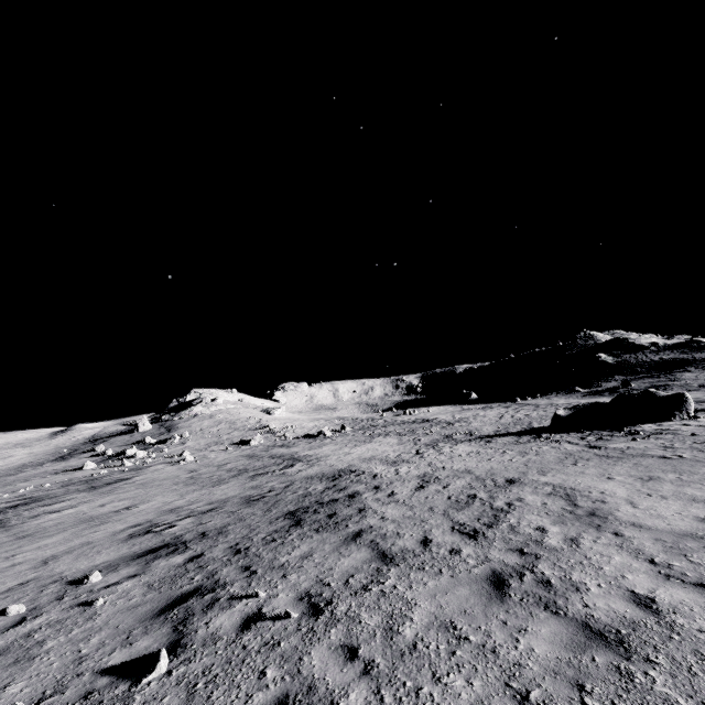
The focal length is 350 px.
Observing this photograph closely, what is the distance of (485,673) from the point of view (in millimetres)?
3977

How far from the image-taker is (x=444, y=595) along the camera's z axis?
5738 mm

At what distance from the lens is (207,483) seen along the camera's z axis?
2192 centimetres

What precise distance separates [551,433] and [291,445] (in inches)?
1167

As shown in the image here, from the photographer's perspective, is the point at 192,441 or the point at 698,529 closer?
the point at 698,529

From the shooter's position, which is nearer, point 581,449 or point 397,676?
point 397,676

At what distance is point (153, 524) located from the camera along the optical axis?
13047 millimetres

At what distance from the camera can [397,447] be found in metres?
29.9

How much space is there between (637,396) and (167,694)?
108 ft

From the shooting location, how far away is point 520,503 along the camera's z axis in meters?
10.2

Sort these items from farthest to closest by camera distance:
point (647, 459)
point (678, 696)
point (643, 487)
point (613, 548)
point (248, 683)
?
point (647, 459) → point (643, 487) → point (613, 548) → point (248, 683) → point (678, 696)

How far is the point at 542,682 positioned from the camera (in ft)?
12.3

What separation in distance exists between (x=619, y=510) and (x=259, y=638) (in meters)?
8.59

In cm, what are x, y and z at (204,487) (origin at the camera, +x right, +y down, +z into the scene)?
(-855, 779, 2034)

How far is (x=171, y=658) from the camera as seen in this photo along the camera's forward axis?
500 centimetres

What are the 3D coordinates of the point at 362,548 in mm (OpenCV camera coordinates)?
(245, 4576, 8250)

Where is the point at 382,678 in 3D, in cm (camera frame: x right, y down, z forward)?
(35, 379, 411)

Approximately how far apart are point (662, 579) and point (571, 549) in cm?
158

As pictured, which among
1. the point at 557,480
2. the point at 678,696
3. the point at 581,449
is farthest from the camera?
the point at 581,449

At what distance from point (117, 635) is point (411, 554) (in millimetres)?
5425

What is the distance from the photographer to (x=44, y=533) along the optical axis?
1363cm

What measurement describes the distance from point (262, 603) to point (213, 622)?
834mm

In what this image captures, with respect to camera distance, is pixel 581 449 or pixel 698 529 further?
pixel 581 449
